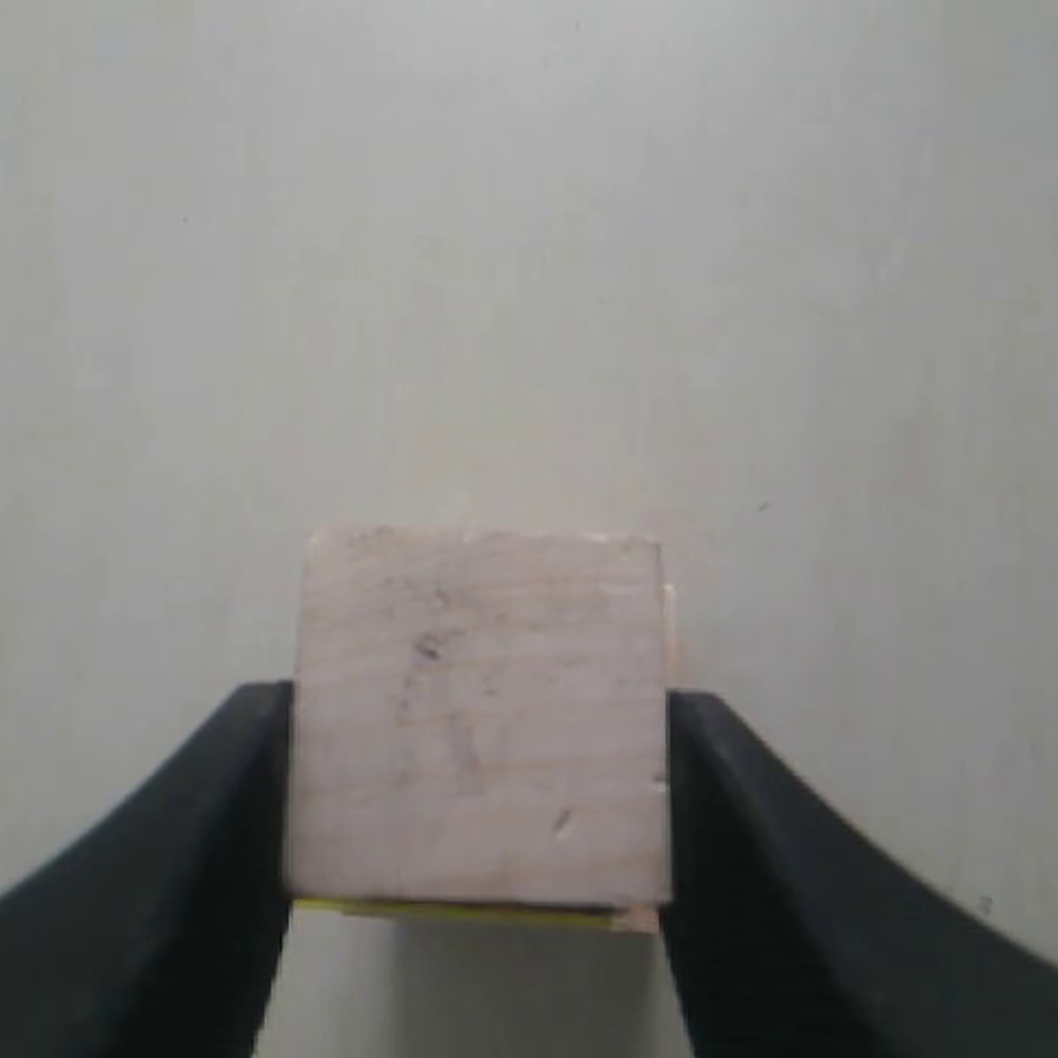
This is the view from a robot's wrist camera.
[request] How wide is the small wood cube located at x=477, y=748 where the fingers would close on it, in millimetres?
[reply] 40 mm
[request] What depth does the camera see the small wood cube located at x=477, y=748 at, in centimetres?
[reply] 10.0 cm
